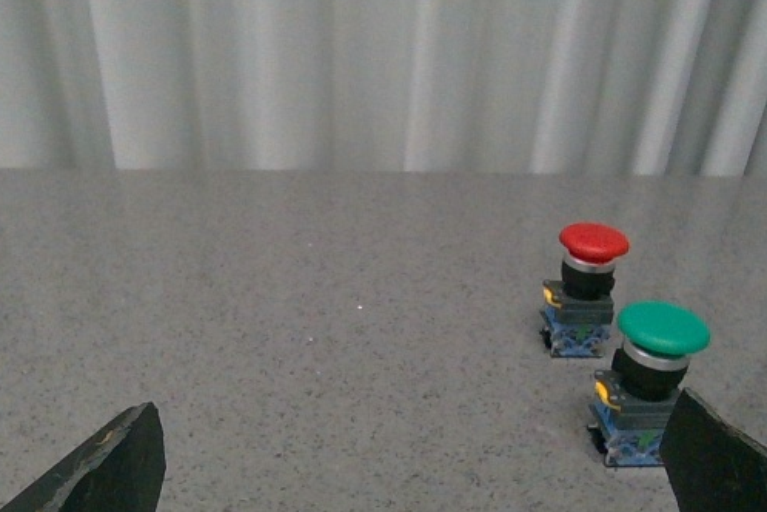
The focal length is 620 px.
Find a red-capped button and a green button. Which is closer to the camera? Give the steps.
Red-capped button: pixel (592, 241), depth ≈ 34.5 cm
Green button: pixel (664, 329), depth ≈ 27.0 cm
Compare the depths: 27.0 < 34.5
Closer: green button
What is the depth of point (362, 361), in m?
0.371
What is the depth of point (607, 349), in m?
0.383
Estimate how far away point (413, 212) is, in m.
0.580
